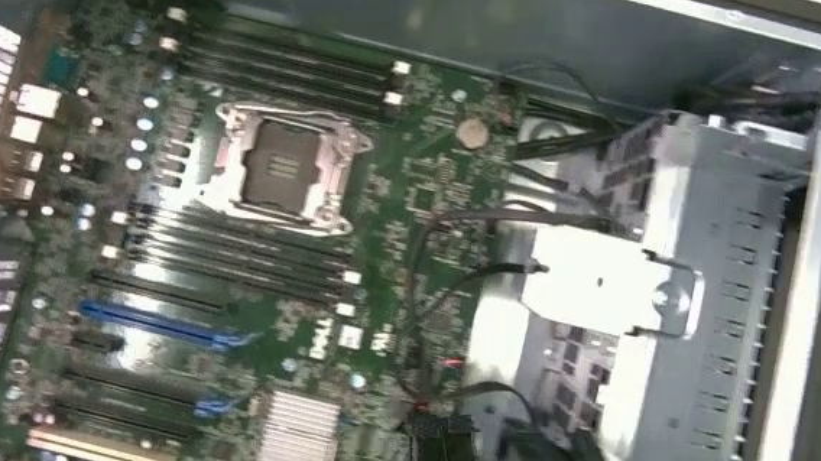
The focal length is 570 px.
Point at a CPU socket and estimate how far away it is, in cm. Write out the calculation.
Position in the image: (284, 164)
Edges: (218, 150), (348, 179)
Size in pixels = sqrt((348 - 218)^2 + (179 - 150)^2) = 133 px
True size: about 8.6 cm
Distance from the camera = focal length * true size / size in pixels = 570 * 8.6 / 133 = 36.9 cm
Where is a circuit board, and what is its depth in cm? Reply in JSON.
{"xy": [205, 351], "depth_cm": 36.1}
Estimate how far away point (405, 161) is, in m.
0.373
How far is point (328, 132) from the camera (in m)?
0.369
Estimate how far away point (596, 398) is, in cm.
30.1
